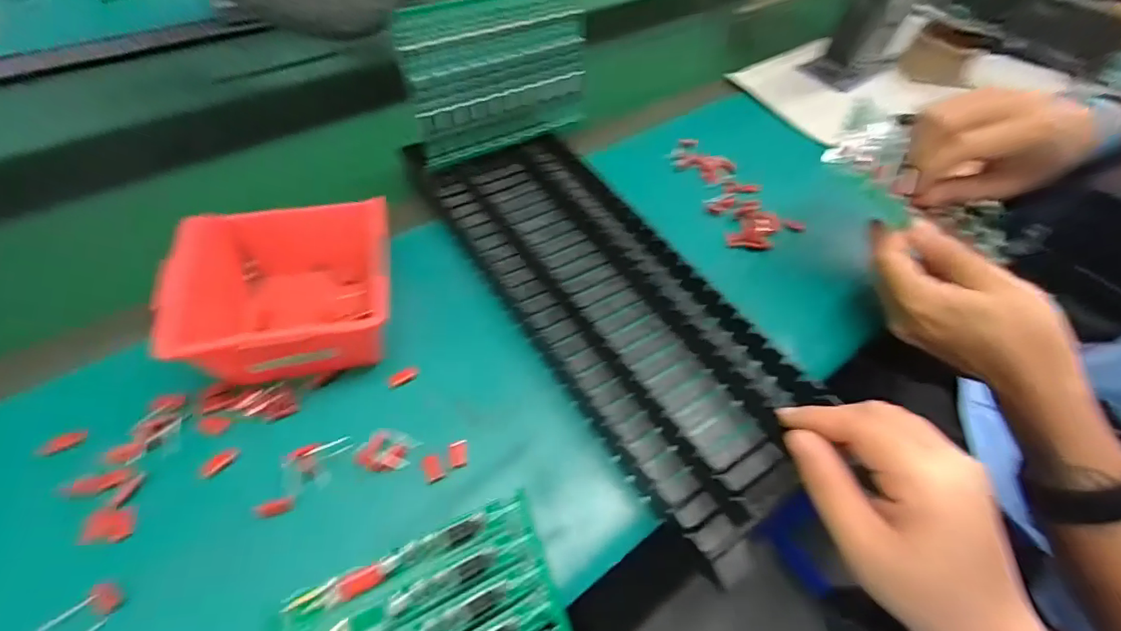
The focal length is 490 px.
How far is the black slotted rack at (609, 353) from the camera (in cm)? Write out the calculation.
Edges: (404, 148), (742, 558)
Real size ≈ 40.9 cm
Size in pixels = √((742 − 404)² + (558 − 148)²) = 531 px
Distance from the camera = focal length × real size ÷ size in pixels = 490 × 40.9 ÷ 531 = 37.7 cm
